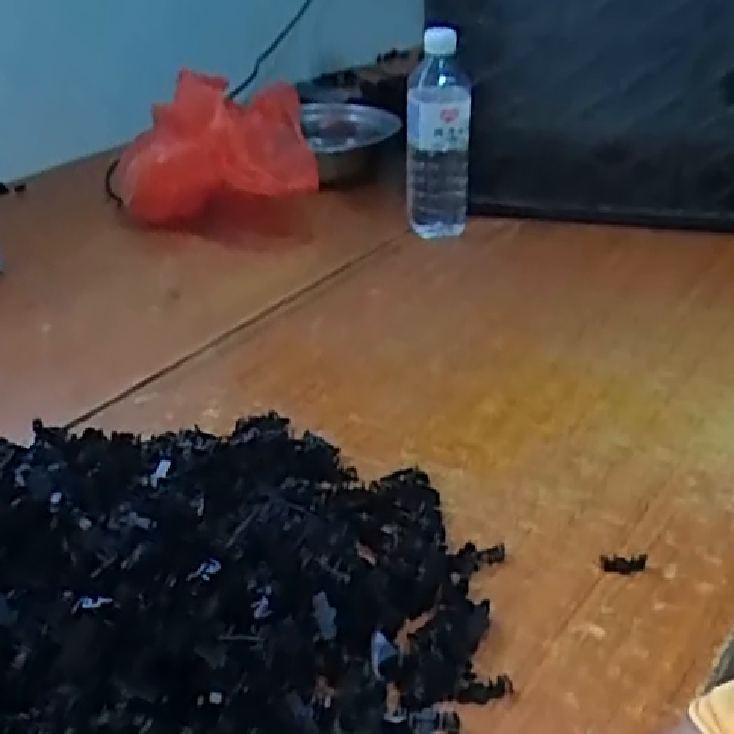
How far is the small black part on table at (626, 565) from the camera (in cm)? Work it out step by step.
Endpoints: (598, 565), (647, 564)
True span ≈ 3.1 cm
Span in pixels = √((647 - 598)² + (565 - 564)²) = 49 px
Focal length ≈ 870 px
Depth = focal length · true span / span in pixels = 870 · 3.1 / 49 = 55.0 cm
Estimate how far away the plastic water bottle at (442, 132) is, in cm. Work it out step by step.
Endpoints: (438, 26), (438, 238)
True span ≈ 23.6 cm
Span in pixels = 238 - 26 = 212 px
Depth = focal length · true span / span in pixels = 870 · 23.6 / 212 = 96.8 cm
